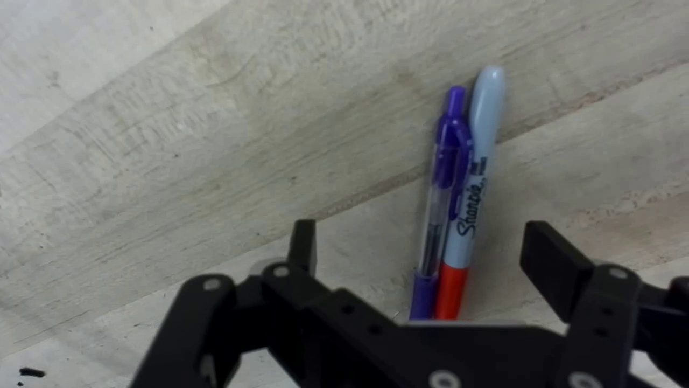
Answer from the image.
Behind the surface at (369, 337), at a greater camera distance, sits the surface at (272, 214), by 99 mm.
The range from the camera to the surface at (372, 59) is 144 mm.
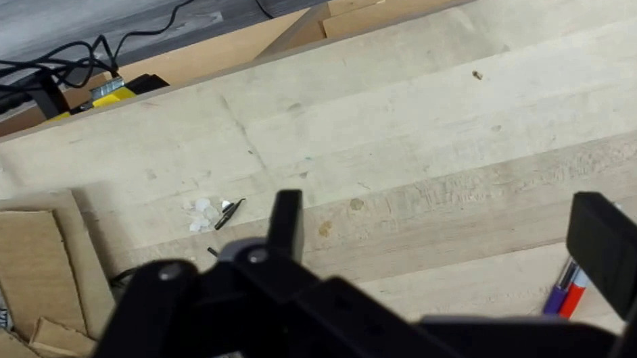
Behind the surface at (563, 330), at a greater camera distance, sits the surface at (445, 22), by 279 mm.
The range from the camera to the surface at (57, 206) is 469 mm.
